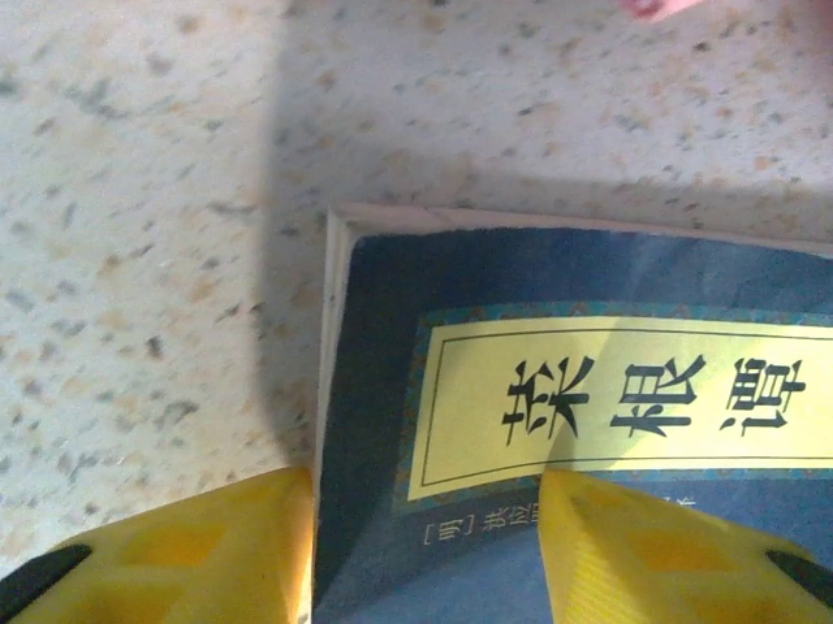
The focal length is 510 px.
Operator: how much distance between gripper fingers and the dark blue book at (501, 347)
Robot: About 3 centimetres.
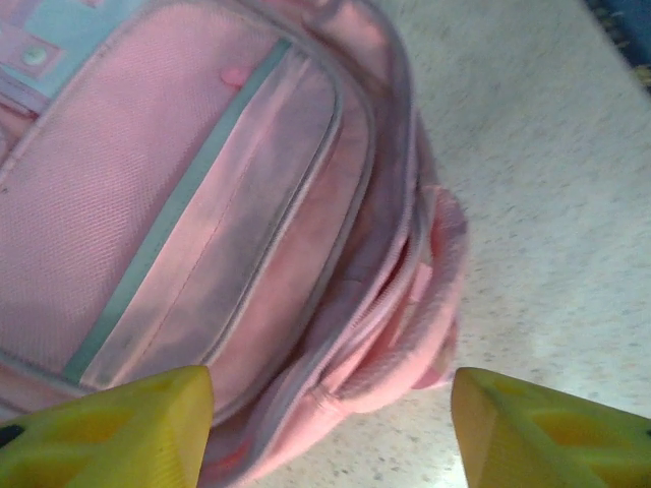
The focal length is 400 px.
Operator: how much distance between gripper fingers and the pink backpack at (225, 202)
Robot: About 13 centimetres.
